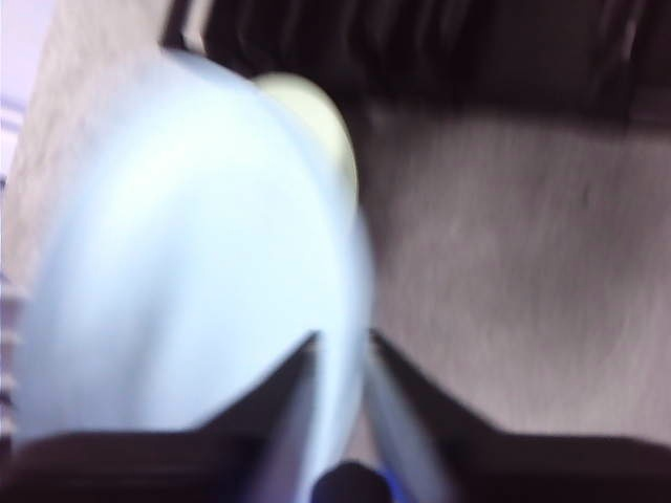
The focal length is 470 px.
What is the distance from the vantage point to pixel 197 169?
23.1cm

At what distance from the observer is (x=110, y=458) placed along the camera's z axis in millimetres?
54

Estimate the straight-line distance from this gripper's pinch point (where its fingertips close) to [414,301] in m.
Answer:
0.183

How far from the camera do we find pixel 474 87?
284mm

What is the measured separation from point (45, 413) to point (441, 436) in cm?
22.0

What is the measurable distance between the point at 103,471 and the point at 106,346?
0.206m

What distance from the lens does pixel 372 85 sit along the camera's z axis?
321 millimetres

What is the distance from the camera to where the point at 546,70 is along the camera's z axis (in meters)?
0.269

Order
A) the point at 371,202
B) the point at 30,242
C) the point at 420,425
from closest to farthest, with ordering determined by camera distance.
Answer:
the point at 420,425
the point at 371,202
the point at 30,242

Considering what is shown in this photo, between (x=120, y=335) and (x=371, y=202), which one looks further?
(x=371, y=202)

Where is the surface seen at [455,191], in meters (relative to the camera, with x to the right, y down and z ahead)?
(0.072, -0.038, 0.304)

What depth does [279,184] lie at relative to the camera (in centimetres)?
21.8

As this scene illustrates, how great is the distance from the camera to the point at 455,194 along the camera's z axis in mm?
303

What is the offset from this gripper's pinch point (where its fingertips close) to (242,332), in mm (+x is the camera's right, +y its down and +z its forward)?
(-46, 12, 84)

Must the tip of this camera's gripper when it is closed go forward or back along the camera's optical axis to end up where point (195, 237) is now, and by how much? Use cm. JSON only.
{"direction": "forward", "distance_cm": 9.7}

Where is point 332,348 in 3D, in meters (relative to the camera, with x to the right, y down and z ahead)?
(-0.005, 0.043, 0.204)

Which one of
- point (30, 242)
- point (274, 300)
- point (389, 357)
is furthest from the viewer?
point (30, 242)

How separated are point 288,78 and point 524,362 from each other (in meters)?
0.265

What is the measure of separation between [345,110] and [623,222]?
0.676 feet

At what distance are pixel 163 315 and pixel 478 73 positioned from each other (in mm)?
227

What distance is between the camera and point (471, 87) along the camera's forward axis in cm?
28.5

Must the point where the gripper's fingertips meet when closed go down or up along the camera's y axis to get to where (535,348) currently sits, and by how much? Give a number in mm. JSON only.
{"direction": "down", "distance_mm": 29}

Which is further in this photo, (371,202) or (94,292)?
(371,202)

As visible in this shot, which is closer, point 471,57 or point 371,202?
point 471,57

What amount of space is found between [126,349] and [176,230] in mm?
65

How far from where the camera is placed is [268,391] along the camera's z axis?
0.306 ft

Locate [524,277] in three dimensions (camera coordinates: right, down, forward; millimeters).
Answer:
(104, 16, 273)
